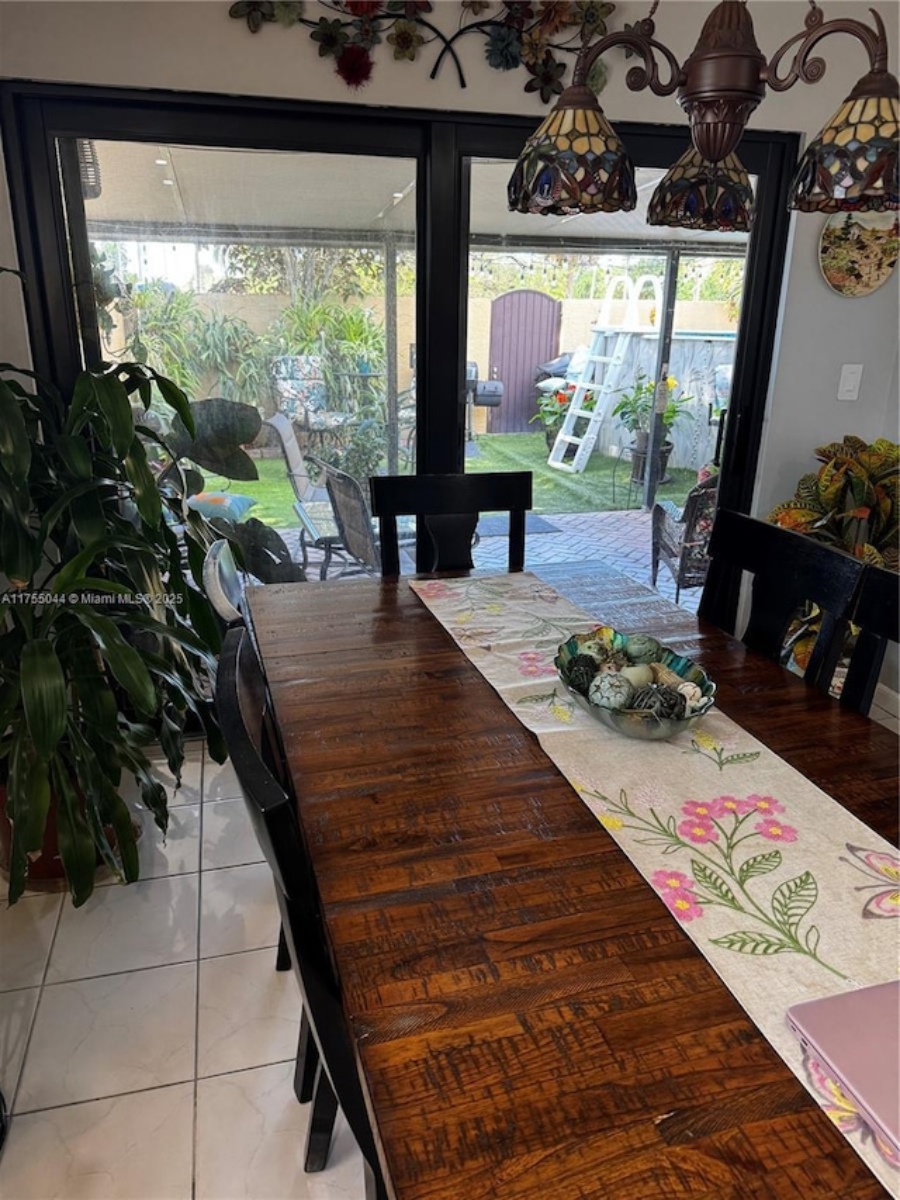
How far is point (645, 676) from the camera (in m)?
1.37
